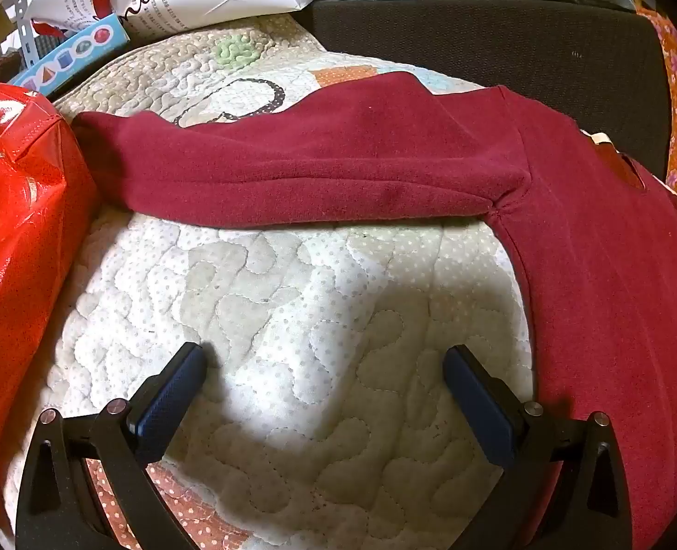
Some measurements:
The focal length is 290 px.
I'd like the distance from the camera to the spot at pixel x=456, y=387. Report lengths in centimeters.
Looks like 10 centimeters.

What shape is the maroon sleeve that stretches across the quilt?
long and roughly tube-shaped

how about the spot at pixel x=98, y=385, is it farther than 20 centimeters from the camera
No.

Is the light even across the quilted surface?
No, part of the quilt is brightly lit while other parts are in shadow.

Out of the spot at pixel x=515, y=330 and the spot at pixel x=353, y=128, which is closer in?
The spot at pixel x=515, y=330 is closer.

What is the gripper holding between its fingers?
nothing, the fingers are open

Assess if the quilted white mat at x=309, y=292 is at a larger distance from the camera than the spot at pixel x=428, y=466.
Yes.

